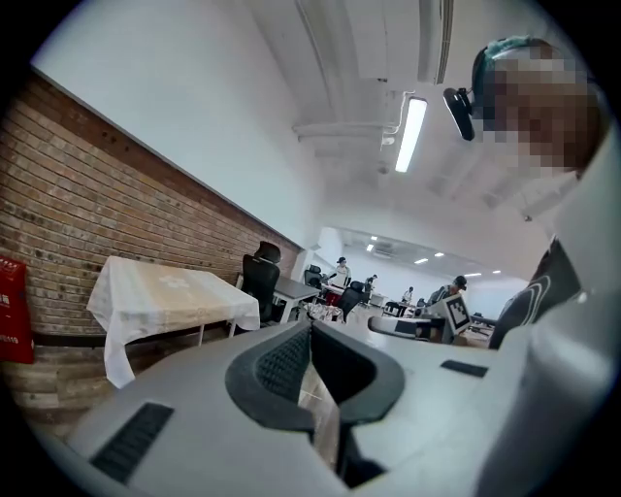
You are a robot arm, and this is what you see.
What distance separates the black office chair at 260,277 from the camera (m)? Answer in JSON.
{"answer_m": 1.42}
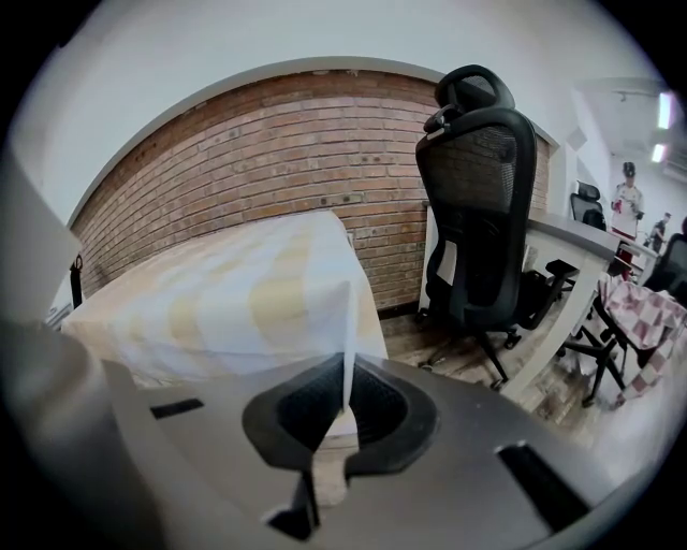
What distance separates the black office chair at 478,203 from the camera (m)? Answer in JSON.
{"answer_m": 0.38}
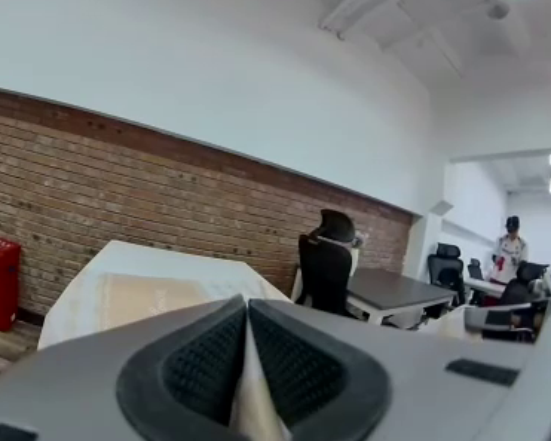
What distance separates pixel 181,86 from the camera (m)? Answer in JSON.
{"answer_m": 1.13}
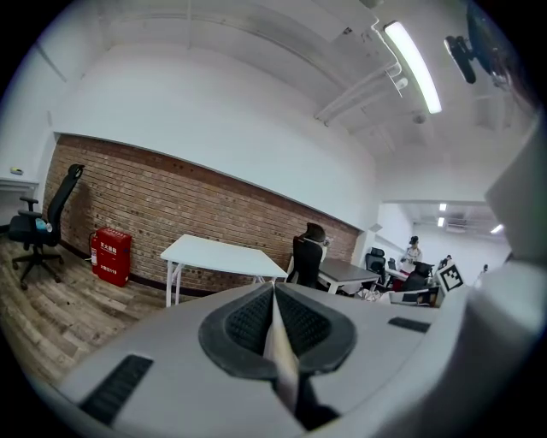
What distance separates pixel 307,158 from the camera (m)? Answer in JSON.
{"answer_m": 1.62}
